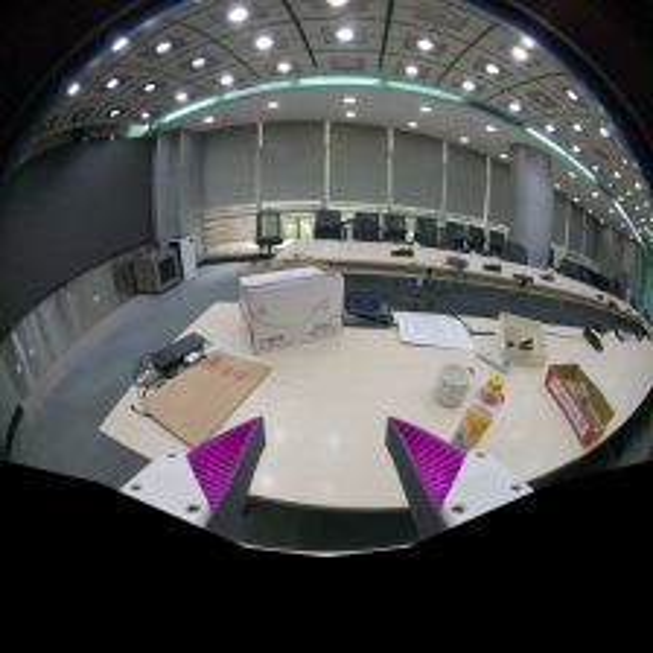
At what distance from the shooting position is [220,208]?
4703 millimetres

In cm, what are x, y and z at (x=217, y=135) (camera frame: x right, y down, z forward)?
(-233.4, -404.2, 386.0)

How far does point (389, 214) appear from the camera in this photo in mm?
4913

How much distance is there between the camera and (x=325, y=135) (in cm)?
418.0

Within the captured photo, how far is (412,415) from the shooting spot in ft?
1.871

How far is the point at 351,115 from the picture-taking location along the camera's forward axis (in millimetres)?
3490

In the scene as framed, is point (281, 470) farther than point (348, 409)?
No

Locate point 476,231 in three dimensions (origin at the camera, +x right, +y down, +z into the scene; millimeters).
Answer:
(3574, -2240, 5015)

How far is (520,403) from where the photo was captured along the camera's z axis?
1.824ft

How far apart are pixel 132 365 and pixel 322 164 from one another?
4882mm

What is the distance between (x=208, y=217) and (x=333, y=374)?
17.724ft

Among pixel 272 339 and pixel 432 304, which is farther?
pixel 432 304

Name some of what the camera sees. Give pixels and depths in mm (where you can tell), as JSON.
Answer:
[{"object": "small white cup", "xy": [453, 380]}, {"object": "white cardboard box", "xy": [290, 304], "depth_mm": 758}]

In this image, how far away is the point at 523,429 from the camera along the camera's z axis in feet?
1.543

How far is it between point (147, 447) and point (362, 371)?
2.052 ft

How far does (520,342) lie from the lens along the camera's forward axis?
0.780 m

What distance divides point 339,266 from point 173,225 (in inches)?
146.24

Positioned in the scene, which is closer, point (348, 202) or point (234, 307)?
point (234, 307)
